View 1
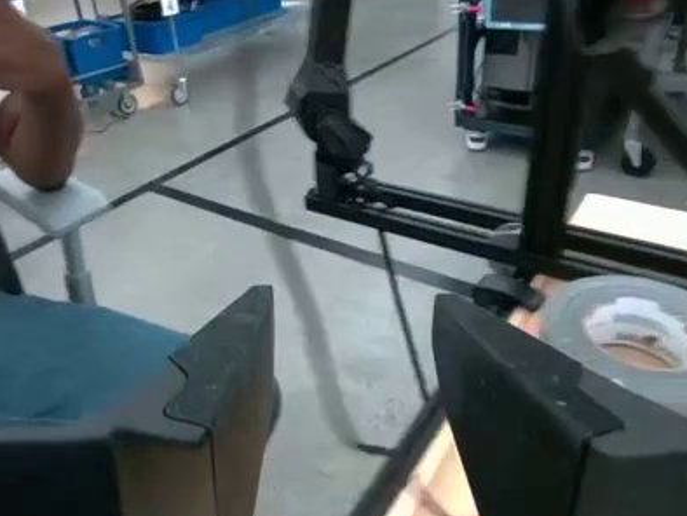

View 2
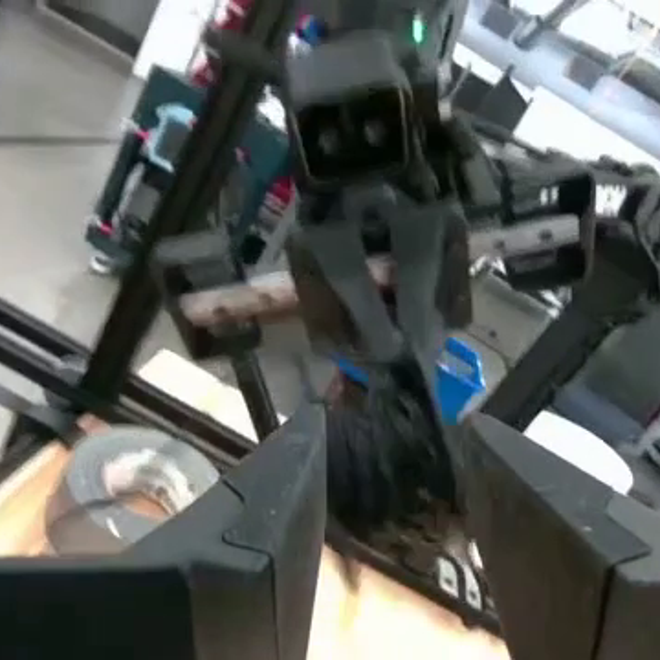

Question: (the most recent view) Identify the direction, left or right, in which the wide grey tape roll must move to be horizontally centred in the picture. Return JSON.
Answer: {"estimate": "right"}

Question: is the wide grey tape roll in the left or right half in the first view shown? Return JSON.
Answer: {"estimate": "right"}

